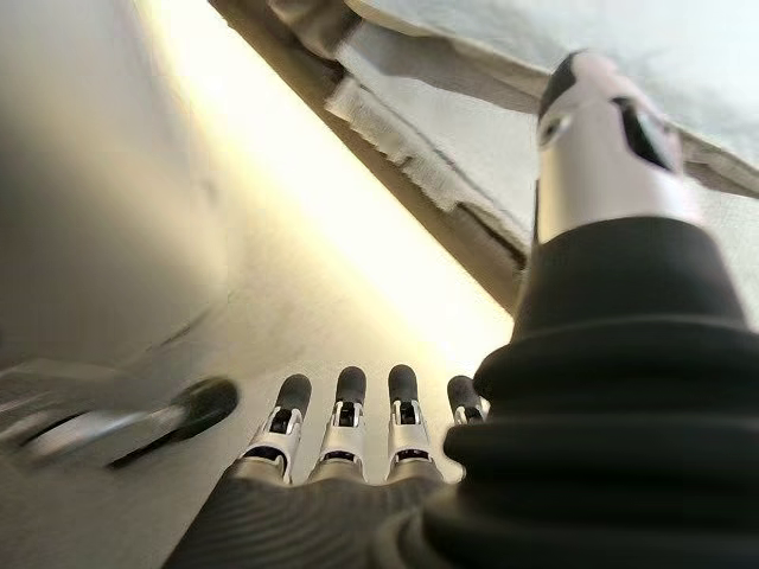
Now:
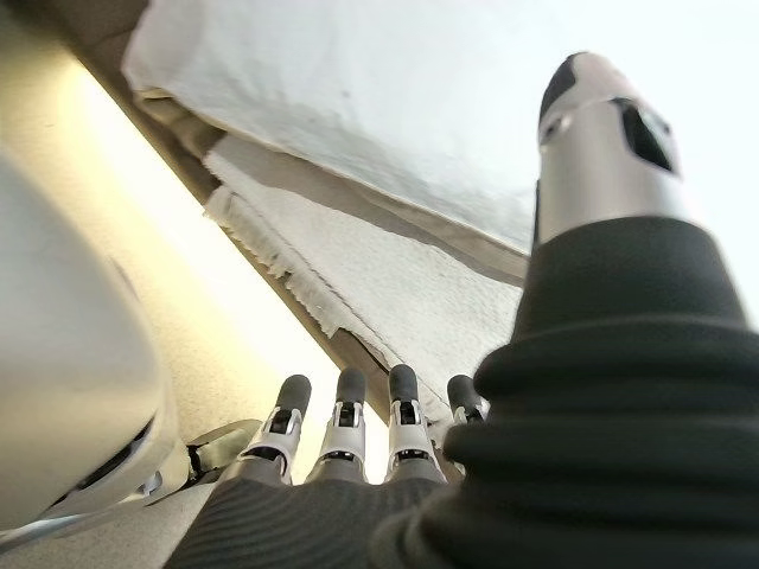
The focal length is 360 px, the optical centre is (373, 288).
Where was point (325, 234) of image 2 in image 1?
[453, 115]
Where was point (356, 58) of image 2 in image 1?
out of view
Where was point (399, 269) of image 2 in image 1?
[517, 144]
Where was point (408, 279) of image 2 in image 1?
[526, 152]
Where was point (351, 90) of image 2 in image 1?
out of view
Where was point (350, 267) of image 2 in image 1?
[476, 143]
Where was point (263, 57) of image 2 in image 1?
out of view
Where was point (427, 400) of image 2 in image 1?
hidden
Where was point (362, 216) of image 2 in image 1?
[486, 96]
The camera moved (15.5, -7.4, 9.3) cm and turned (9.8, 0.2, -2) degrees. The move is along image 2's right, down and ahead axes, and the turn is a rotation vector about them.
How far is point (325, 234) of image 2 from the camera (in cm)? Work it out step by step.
Same point in image 1: (453, 115)
Lens distortion: small
With the camera's turn undone = (453, 115) rotated by (-9.8, -0.2, 2) degrees = (451, 188)
Disparity in x = 451 - 325 = 126 px
Pixels from centre = 451 - 373 = 78 px
Depth = (focal length · move right - pixels from centre · move ahead) / disparity = (360 · 15.5 - 78 · 9.3) / 126 = (5580 - 725.4) / 126 = 4854.6 / 126 = 38.5 cm
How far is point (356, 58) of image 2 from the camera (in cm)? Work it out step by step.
Same point in image 1: out of view, so can't triangulate
Depth ≈ 32.0 cm
